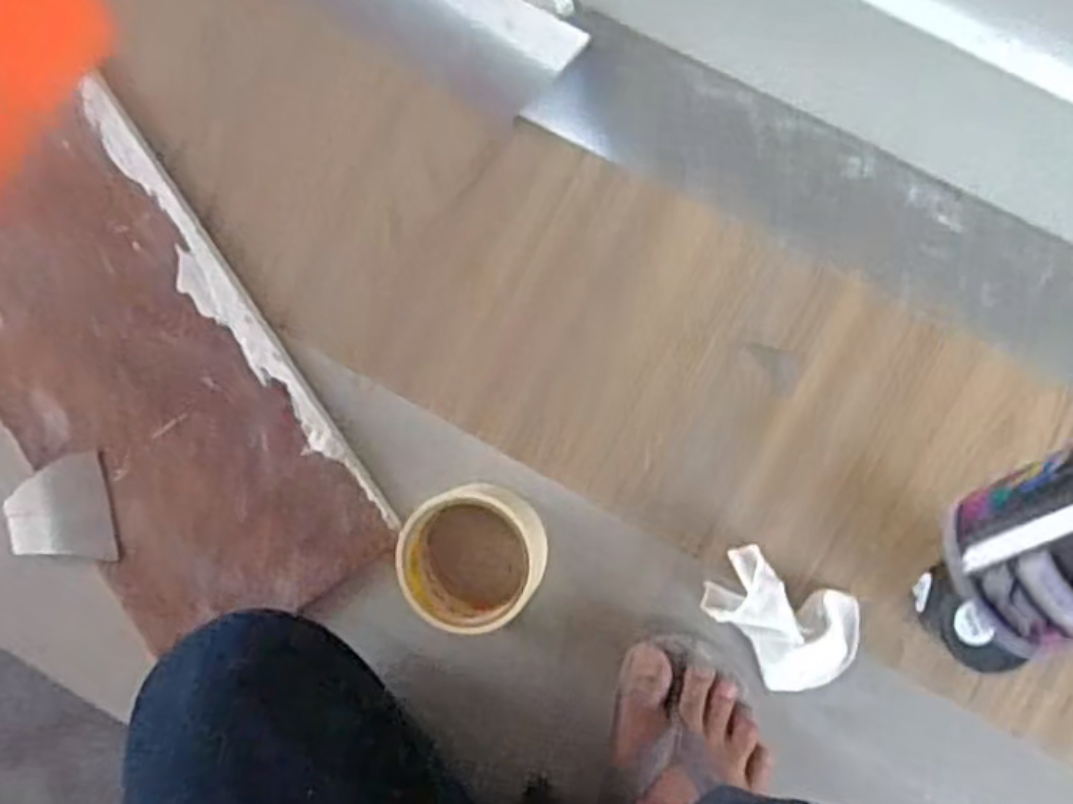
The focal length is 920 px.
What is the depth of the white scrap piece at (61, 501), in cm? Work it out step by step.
Endpoints: (2, 510), (113, 510)
Actual size ≈ 7.8 cm
Size in the image = 113 - 2 = 111 px
Depth = focal length · actual size / size in the image = 920 · 7.8 / 111 = 64.6 cm
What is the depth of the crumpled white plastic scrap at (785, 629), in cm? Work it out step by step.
Endpoints: (704, 586), (852, 664)
Actual size ≈ 10.9 cm
Size in the image = √((852 - 704)² + (664 - 586)²) = 167 px
Depth = focal length · actual size / size in the image = 920 · 10.9 / 167 = 60.0 cm
